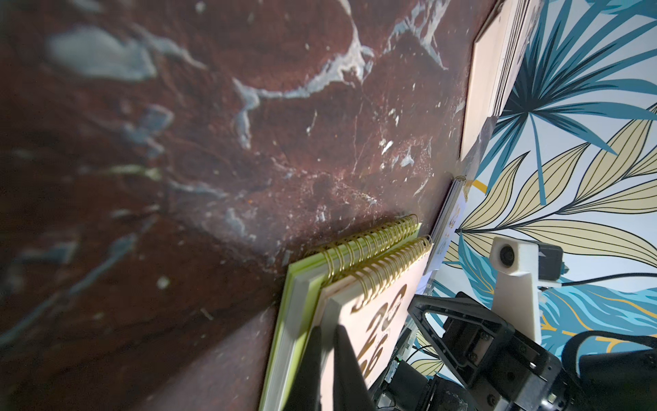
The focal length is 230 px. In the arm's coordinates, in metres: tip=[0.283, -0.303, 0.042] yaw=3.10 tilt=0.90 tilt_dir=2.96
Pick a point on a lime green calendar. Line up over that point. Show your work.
Lime green calendar: pixel (281, 331)
Spot straight below the gripper: (328, 334)
Offset right in the image ≈ -0.009 m
Offset up in the image ≈ -0.005 m
Image right, in the arm's axes = (cos(yaw), sin(yaw)) = (cos(3.10), sin(3.10)) = (-0.999, 0.042)
Image up, in the arm's axes = (-sin(yaw), cos(yaw)) = (-0.042, -0.999)
Move = offset right × image right + offset up × image up = -0.009 × (-0.999, 0.042) + (-0.005) × (-0.042, -0.999) = (0.009, 0.005) m
New position = tip + move = (0.283, -0.303) + (0.009, 0.005) = (0.292, -0.298) m
Length of the move = √(0.009² + 0.005²) = 0.010 m
Lined up before moving (within 0.02 m)? 0.010 < 0.02, so yes
